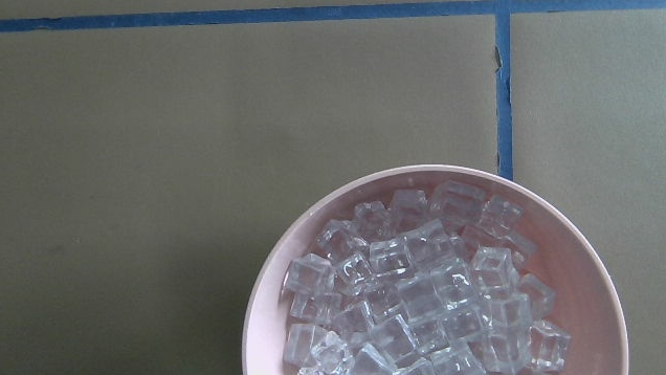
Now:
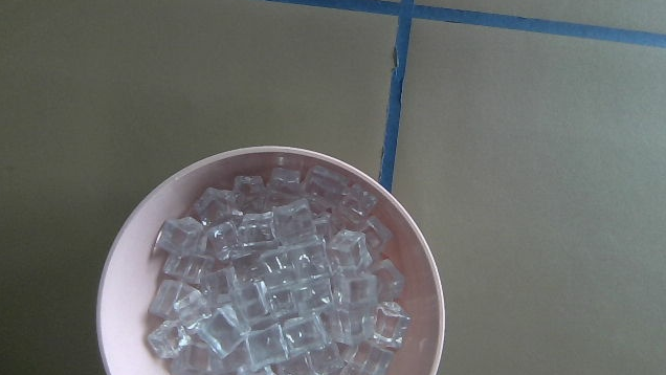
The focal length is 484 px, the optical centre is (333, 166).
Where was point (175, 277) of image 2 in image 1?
[305, 319]
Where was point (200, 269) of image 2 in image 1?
[329, 309]
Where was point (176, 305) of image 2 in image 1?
[314, 350]
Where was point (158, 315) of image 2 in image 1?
[293, 363]
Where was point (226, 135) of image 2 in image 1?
[330, 163]
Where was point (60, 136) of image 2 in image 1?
[161, 187]
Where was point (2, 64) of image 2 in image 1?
[96, 122]
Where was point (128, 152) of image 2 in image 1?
[231, 194]
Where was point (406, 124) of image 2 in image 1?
[520, 125]
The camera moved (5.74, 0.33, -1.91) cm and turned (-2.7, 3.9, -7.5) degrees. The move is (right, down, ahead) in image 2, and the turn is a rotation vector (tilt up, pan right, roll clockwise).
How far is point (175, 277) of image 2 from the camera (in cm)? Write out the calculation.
In image 1: (305, 319)
Lens distortion: small
With the camera's turn undone = (305, 319) rotated by (2.7, -3.9, 7.5) degrees = (254, 288)
Parallax in x = 254 - 175 = 79 px
Pixels from centre = 254 - 333 = -79 px
Depth = (focal length * move right - pixels from centre * move ahead) / parallax = (484 * 5.74 - (-79) * (-1.91)) / 79 = (2778.16 - 150.89) / 79 = 2627.27 / 79 = 33.3 cm
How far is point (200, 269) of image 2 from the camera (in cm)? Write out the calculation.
In image 1: (329, 309)
Lens distortion: small
With the camera's turn undone = (329, 309) rotated by (2.7, -3.9, 7.5) degrees = (279, 281)
Parallax in x = 279 - 200 = 79 px
Pixels from centre = 279 - 333 = -54 px
Depth = (focal length * move right - pixels from centre * move ahead) / parallax = (484 * 5.74 - (-54) * (-1.91)) / 79 = (2778.16 - 103.14) / 79 = 2675.02 / 79 = 33.9 cm
